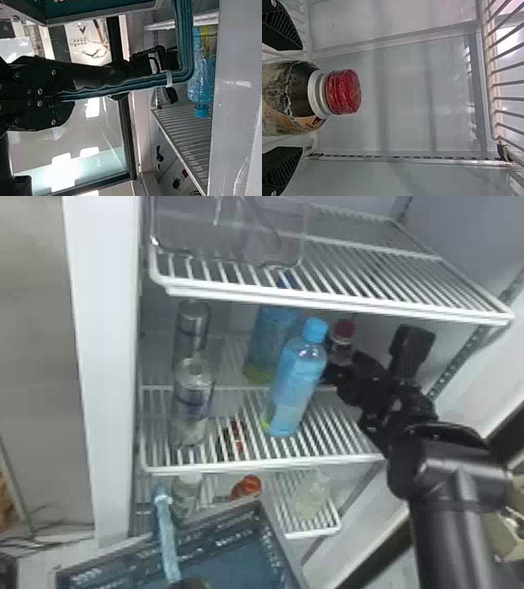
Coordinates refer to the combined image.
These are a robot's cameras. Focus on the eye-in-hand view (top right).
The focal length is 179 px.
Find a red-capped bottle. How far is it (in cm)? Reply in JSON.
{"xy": [268, 98], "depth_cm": 14.0}
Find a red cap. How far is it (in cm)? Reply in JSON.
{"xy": [342, 92], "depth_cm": 13.4}
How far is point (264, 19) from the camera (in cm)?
12.1
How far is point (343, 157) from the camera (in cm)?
28.1
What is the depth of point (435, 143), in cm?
28.1
